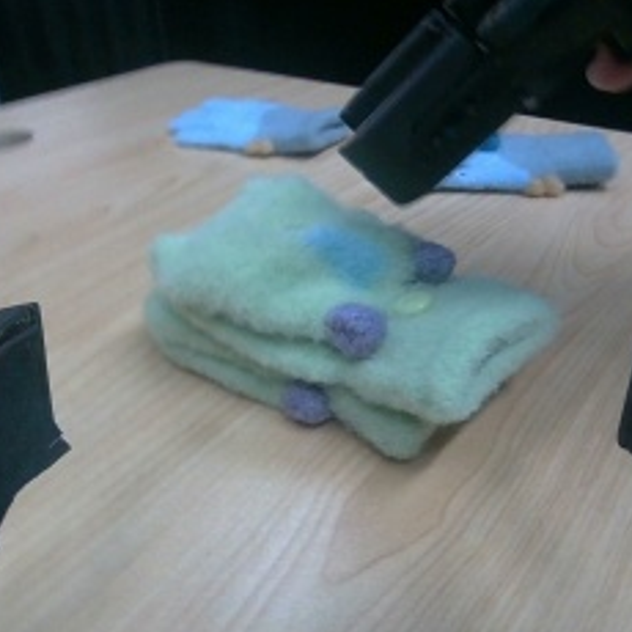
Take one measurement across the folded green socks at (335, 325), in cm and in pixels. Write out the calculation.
Real size ~ 6.6 cm
Opposite edges: (291, 419), (384, 226)
Size in the image = sqrt((384 - 291)**2 + (419 - 226)**2) = 214 px
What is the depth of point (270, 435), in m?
0.179
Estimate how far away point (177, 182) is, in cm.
34.8
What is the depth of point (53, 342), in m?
0.224
